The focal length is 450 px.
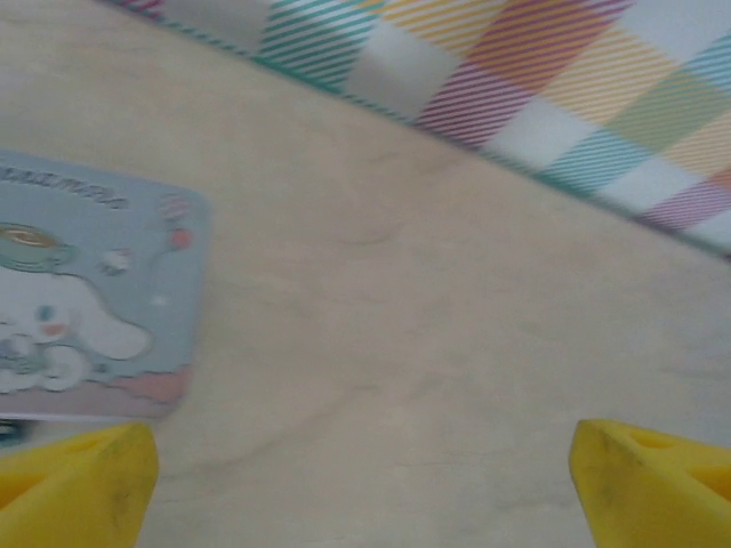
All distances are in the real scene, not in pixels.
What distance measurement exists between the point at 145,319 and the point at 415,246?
0.825ft

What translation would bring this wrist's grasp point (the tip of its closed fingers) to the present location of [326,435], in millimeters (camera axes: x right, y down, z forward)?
(-24, 79, 227)

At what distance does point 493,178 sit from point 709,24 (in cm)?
21.5

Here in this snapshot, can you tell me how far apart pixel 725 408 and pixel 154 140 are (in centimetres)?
67.1

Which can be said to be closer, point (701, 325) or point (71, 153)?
point (71, 153)

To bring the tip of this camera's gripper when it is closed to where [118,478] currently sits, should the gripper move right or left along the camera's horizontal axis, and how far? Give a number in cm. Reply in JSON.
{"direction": "left", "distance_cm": 4.4}

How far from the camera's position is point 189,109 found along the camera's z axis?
36.7 cm

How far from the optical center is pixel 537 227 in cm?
49.6

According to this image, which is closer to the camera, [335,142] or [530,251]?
[335,142]

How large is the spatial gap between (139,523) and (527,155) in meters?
0.531

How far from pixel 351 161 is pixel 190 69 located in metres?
0.159

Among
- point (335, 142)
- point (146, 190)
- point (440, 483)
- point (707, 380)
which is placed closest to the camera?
point (146, 190)

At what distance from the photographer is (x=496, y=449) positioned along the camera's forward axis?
0.373 meters

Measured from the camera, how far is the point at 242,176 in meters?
0.366

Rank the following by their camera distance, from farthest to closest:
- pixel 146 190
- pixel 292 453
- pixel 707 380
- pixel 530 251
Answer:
pixel 707 380 > pixel 530 251 > pixel 292 453 > pixel 146 190

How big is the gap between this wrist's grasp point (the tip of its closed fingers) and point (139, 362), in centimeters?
16.7

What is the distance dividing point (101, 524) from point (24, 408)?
0.158m

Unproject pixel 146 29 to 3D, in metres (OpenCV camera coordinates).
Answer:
(-0.181, -0.210, 0.378)

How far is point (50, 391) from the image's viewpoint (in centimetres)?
20.0

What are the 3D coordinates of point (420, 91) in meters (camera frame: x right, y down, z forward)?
(0.063, -0.186, 0.452)

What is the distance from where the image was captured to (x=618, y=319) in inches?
19.65

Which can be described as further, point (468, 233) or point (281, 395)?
point (468, 233)

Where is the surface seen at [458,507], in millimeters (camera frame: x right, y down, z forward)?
(76, 178, 341)

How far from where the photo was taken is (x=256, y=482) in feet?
0.951

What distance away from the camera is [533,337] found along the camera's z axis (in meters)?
0.436

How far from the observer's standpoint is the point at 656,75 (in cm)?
41.7

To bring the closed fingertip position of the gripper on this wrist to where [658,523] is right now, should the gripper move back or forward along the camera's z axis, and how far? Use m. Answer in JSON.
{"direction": "back", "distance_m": 0.025}
